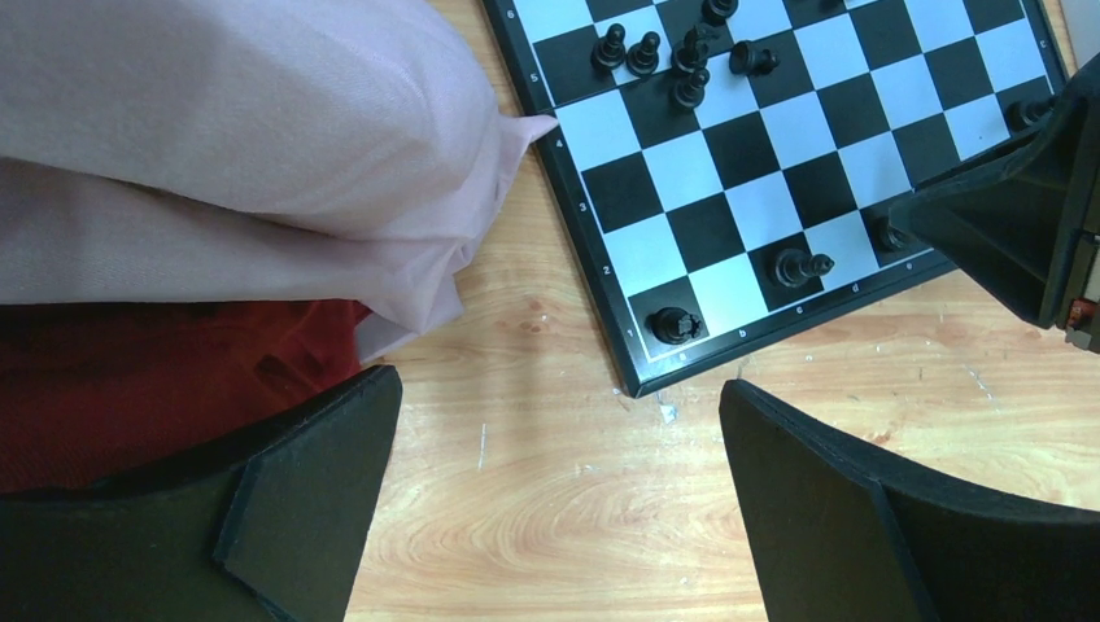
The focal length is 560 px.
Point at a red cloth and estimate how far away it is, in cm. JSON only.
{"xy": [135, 379], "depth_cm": 9.8}
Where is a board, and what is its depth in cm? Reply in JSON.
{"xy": [754, 175], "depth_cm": 27.3}
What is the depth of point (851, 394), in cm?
29.5
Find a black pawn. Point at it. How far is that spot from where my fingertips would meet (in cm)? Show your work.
Where the fingertips would meet: pixel (557, 386), depth ≈ 14.9 cm
Black pawn: pixel (644, 58), depth ≈ 26.0 cm
Ahead = object depth - fingertip depth = 26.0 - 14.9 = 11.1 cm
Right of the fingertips ≈ 4.0 cm
Down from the fingertips ≈ -13.9 cm
Distance = √(ahead² + right² + down²) = √(11.1² + 4.0² + (-13.9)²) = 18.2 cm
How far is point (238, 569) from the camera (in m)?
0.08
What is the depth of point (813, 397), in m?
0.29
